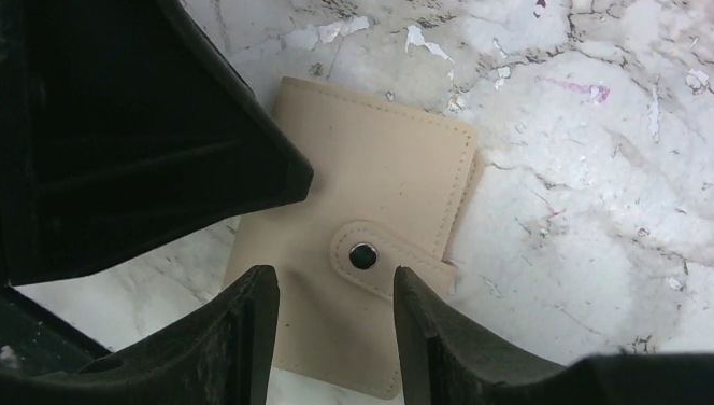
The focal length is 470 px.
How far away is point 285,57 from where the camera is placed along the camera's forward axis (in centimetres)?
17.8

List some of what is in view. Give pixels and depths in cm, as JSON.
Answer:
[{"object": "card holder", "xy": [375, 194], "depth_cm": 16.9}]

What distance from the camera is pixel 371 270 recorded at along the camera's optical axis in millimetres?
168

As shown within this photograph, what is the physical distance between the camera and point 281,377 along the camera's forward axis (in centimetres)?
19.1

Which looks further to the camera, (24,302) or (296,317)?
(24,302)

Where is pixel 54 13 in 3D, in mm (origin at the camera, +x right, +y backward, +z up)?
(-52, -80, 33)

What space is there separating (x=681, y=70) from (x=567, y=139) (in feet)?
0.148

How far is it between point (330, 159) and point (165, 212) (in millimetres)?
67

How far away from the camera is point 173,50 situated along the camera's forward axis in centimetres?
9.6

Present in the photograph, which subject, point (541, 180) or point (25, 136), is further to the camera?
point (541, 180)

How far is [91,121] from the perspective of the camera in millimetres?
95

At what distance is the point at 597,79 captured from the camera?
0.170 m

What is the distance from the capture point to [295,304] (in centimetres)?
17.6

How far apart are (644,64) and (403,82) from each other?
0.281 ft

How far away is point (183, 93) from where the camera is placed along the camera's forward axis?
0.104 m

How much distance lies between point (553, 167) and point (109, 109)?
0.147 metres

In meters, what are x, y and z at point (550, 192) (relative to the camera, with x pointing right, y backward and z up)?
(0.072, -0.175, 0.004)

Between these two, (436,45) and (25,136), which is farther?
(436,45)
